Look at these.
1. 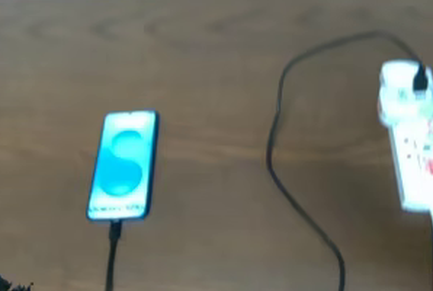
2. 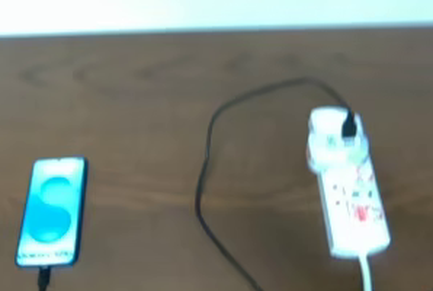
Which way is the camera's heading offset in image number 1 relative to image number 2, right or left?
left
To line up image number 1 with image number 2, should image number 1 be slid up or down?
down
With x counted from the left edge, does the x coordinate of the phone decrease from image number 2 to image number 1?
no
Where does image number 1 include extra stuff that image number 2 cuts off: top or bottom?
bottom
